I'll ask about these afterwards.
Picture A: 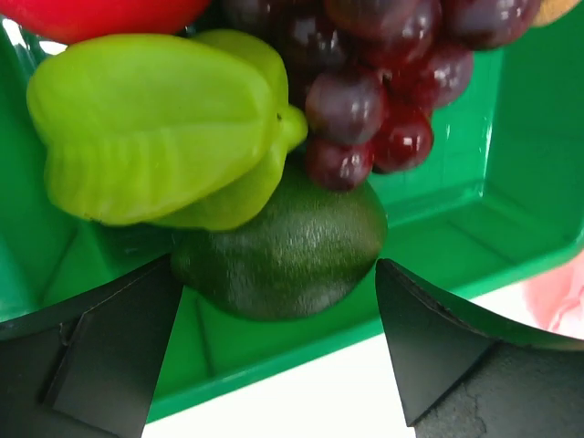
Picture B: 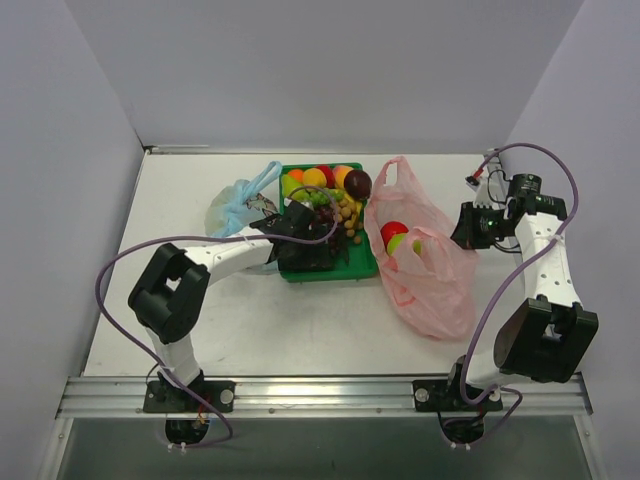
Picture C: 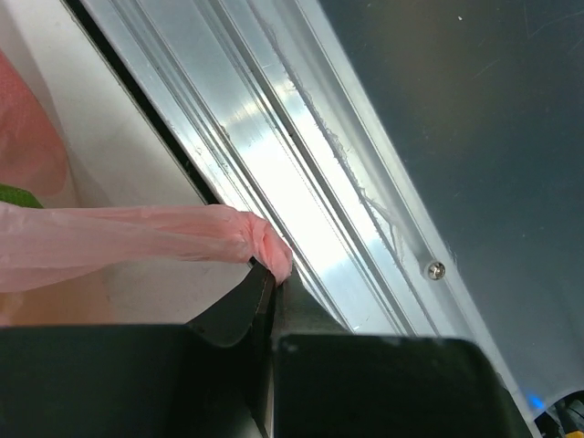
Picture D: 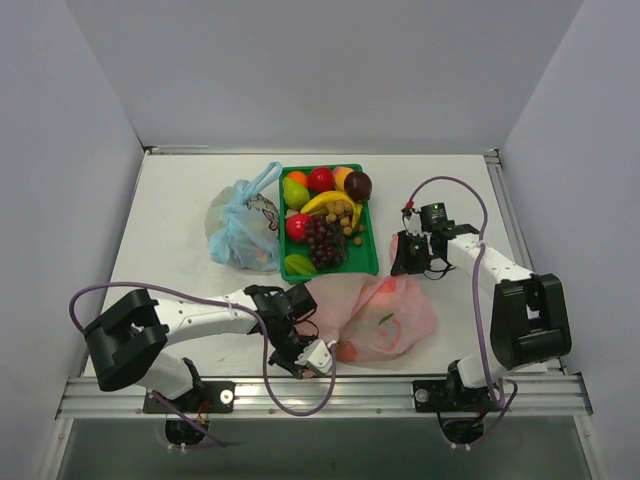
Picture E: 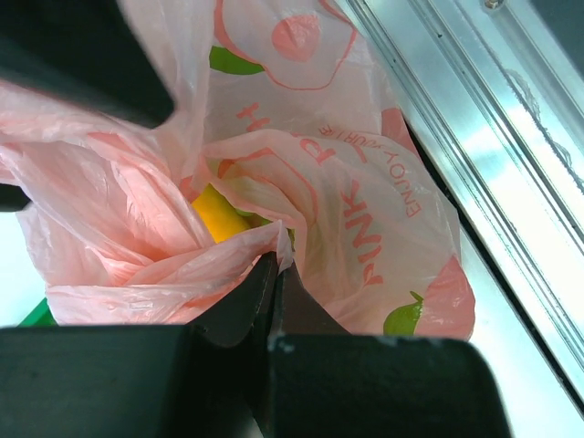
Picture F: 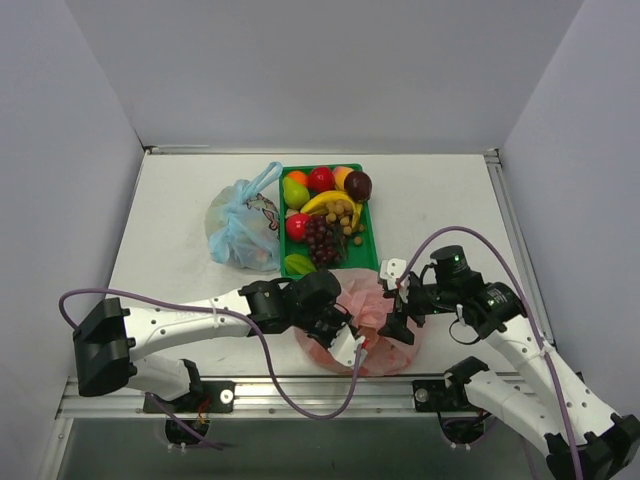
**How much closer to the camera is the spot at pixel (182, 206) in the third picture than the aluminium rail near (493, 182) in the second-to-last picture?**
61mm.

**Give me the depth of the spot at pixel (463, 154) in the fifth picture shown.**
225mm.

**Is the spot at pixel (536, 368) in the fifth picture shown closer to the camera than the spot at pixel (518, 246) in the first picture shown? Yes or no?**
No.

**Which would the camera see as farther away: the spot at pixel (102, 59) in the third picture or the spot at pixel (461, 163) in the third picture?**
The spot at pixel (461, 163) in the third picture.

